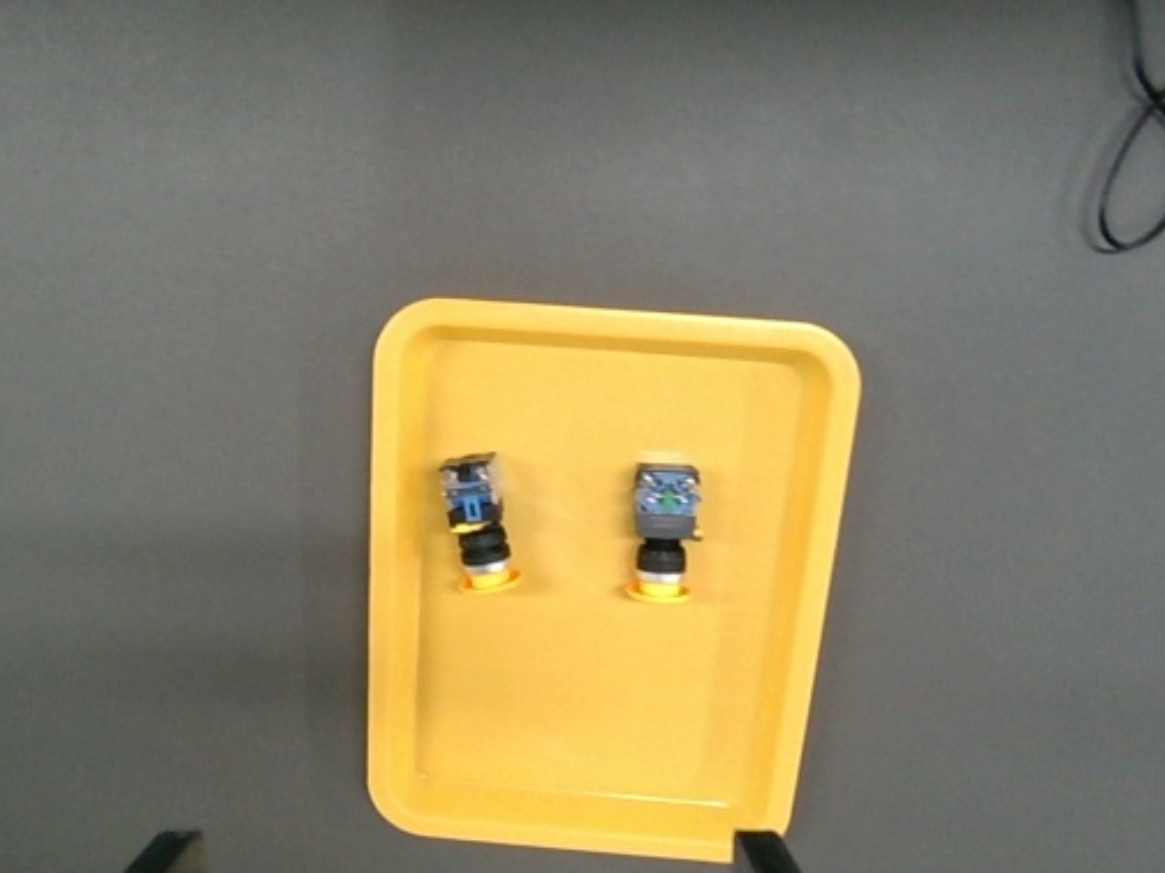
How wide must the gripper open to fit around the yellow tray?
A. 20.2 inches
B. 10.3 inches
B. 10.3 inches

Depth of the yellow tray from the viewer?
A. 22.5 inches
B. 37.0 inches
A. 22.5 inches

